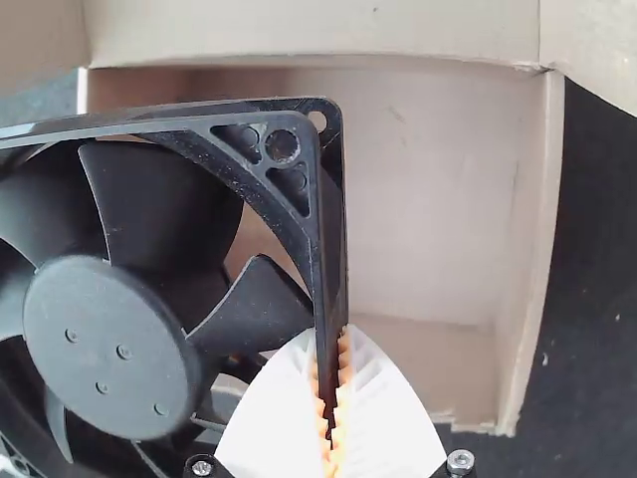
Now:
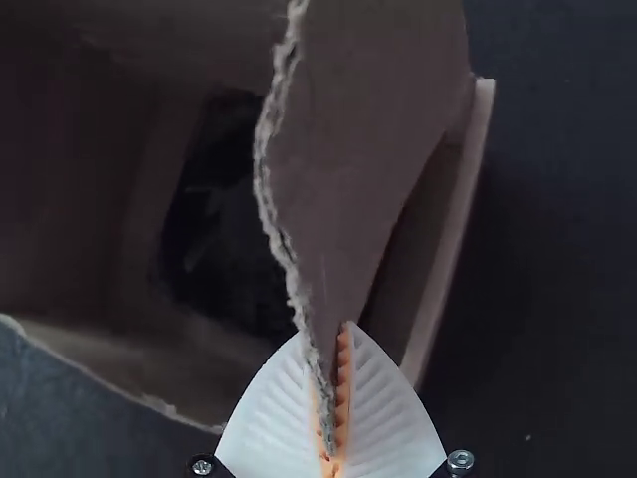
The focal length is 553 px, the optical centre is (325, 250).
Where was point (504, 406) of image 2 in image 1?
[595, 294]
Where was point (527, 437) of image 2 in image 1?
[617, 317]
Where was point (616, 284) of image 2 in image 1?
out of view
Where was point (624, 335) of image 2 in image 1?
out of view
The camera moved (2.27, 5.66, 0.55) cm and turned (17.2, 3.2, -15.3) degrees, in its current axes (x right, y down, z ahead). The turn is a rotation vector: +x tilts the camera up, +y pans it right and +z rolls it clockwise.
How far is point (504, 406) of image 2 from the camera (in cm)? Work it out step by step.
Same point in image 1: (595, 294)
Lens distortion: too large to triangulate
Depth by eye ≈ 22.0 cm
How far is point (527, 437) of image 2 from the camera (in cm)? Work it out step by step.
Same point in image 1: (617, 317)
Lens distortion: too large to triangulate
Depth by eye ≈ 21.5 cm
